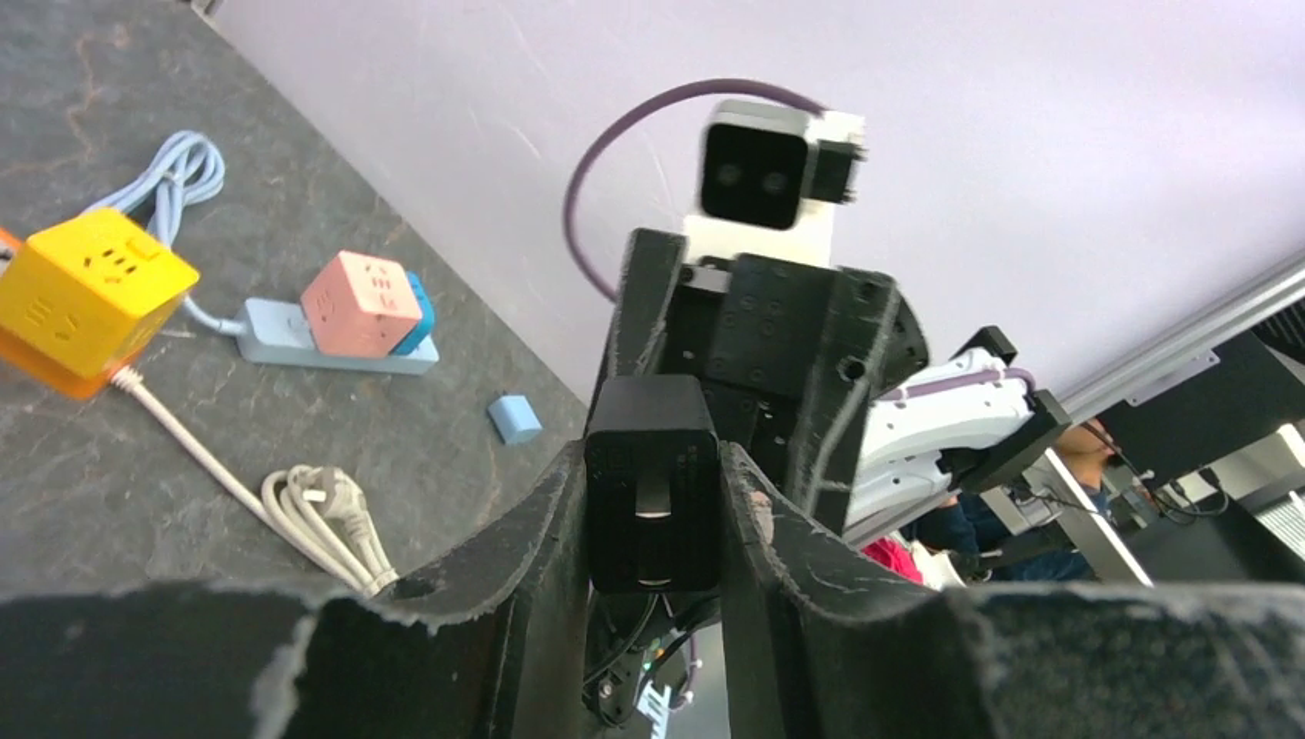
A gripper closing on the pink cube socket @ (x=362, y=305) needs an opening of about 3.1 inches.
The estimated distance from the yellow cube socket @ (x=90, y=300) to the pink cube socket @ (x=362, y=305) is 6.7 inches.
